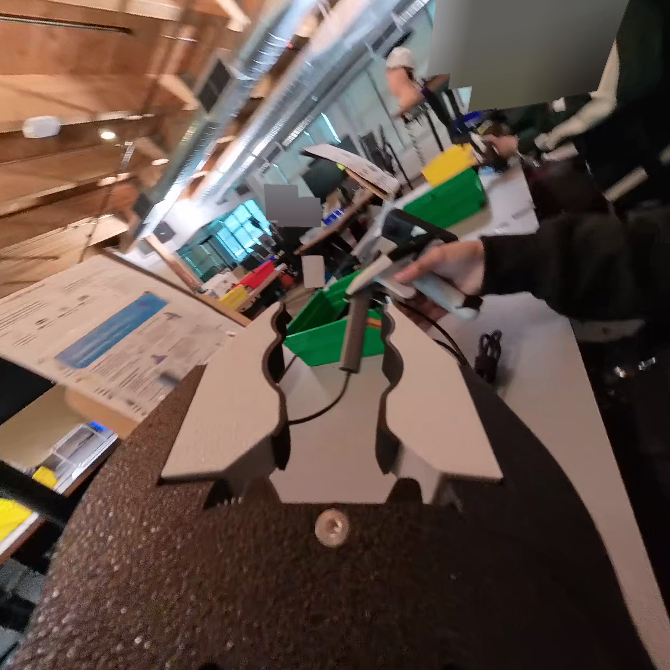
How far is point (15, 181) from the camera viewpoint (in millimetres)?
3336

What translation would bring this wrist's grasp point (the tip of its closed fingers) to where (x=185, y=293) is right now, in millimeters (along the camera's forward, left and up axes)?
(514, 354, 84)

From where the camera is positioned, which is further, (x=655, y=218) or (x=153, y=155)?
(x=153, y=155)

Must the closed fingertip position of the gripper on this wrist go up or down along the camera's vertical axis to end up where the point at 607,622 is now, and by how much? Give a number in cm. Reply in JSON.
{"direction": "down", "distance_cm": 5.8}

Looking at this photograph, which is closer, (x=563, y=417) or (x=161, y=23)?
(x=563, y=417)

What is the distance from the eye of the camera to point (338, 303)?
761mm

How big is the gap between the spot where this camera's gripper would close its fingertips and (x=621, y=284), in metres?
0.307

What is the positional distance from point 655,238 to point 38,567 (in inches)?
92.15

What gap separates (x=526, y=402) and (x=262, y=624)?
329mm

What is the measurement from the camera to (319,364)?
0.648 m

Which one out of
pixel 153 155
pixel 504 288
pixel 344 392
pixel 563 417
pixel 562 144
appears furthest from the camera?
pixel 153 155

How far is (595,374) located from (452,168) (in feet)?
4.568

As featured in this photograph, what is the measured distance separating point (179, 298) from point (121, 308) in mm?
112

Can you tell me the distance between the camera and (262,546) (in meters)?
0.048

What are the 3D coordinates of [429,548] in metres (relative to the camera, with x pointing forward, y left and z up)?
(0.047, -0.016, -0.036)

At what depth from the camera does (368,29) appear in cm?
471.7

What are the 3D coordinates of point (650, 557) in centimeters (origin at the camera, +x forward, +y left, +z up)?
(18.9, -21.2, -14.9)

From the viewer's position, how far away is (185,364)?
0.562 meters

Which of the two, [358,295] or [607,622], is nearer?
[607,622]

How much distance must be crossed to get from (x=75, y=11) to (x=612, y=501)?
4460mm

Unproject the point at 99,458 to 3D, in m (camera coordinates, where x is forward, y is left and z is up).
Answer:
(1.318, 1.102, -0.578)

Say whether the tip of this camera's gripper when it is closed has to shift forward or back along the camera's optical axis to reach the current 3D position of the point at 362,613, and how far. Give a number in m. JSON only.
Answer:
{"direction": "back", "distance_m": 0.112}

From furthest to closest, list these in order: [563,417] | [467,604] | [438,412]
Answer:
[563,417] > [438,412] > [467,604]

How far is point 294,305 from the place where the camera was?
181.13 inches

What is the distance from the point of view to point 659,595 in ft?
0.522

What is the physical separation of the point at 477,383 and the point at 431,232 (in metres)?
0.314

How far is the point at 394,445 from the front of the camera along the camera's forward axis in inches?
2.78
